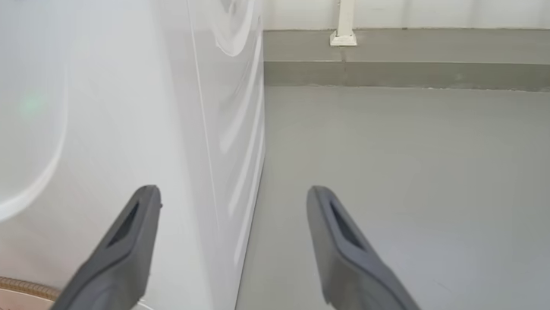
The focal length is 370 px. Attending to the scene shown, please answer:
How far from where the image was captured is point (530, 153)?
0.785 metres

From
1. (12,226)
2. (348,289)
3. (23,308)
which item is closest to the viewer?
(348,289)

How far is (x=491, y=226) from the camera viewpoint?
0.636m

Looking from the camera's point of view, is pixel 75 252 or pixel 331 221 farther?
pixel 75 252

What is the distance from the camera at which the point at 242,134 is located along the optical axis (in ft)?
1.514

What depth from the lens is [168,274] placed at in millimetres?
330

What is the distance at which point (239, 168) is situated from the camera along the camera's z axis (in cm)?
45.1

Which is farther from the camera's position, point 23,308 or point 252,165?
point 252,165

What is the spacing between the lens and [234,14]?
0.373 m

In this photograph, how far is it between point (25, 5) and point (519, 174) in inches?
31.71

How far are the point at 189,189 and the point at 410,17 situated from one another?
40.15 inches

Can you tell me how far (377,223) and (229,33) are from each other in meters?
0.425

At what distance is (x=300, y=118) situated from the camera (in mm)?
892

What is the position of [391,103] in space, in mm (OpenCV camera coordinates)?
(276, -125, 942)

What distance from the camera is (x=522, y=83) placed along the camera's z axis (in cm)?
98.3

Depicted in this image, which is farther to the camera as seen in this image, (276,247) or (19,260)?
(276,247)

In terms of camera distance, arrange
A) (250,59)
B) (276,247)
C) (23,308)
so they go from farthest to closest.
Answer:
(276,247)
(250,59)
(23,308)

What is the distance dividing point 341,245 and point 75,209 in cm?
27.4

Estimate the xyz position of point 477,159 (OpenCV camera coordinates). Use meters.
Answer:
(0.385, 0.008, 0.775)

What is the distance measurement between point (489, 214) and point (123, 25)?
0.654 meters

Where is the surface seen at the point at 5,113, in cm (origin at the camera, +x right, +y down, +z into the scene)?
(-21.1, -3.2, 26.2)

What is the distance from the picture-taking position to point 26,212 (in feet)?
0.984

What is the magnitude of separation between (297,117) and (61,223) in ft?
2.134
